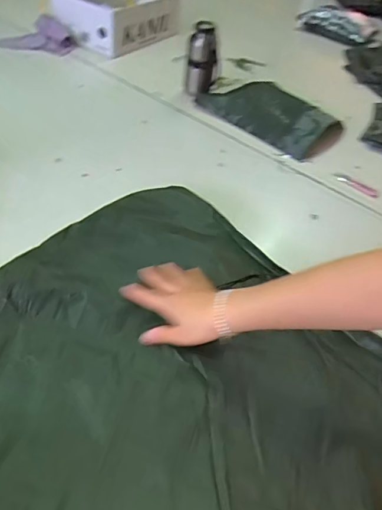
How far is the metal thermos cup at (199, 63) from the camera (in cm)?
98.0
